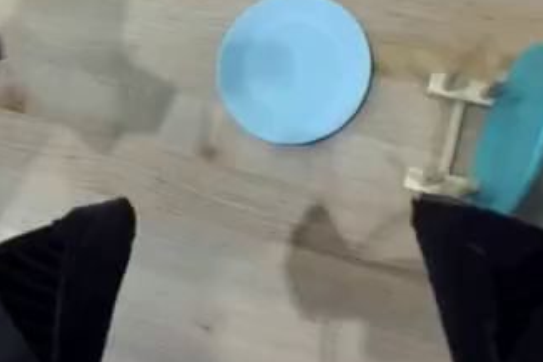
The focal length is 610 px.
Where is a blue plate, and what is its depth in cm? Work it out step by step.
Position in the image: (293, 55)
Edge pixels: (218, 68), (370, 68)
Size in the image = 370 − 218 = 152 px
Actual size ≈ 11.3 cm
Depth = focal length × actual size / size in the image = 610 × 11.3 / 152 = 45.3 cm
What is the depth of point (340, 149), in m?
0.445
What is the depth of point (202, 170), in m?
0.465
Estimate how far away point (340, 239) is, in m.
0.439
